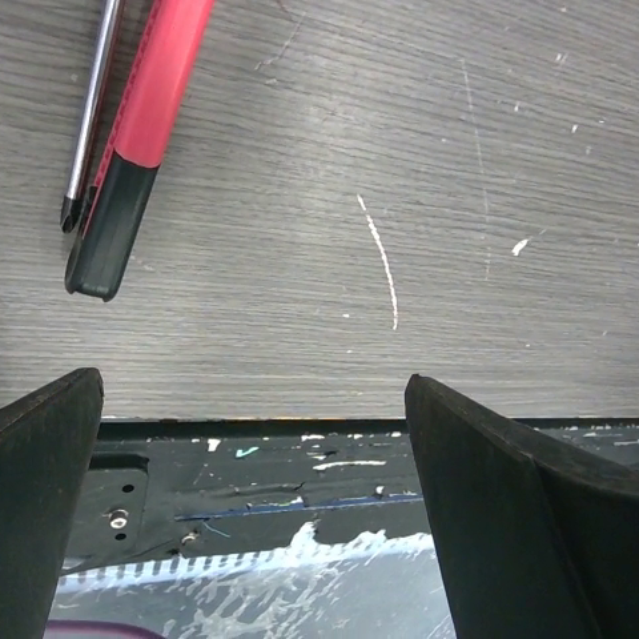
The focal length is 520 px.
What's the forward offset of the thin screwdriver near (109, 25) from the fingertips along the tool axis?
approximately 84 mm
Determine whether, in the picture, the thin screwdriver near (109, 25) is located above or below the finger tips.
above
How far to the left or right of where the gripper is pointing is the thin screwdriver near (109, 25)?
left: 43 mm
